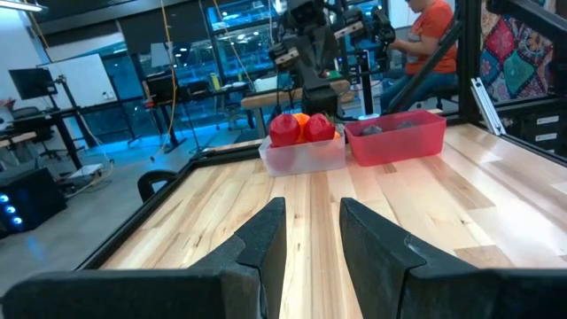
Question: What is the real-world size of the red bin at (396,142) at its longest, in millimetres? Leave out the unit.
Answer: 183

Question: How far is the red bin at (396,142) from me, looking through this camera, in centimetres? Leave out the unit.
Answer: 56.1

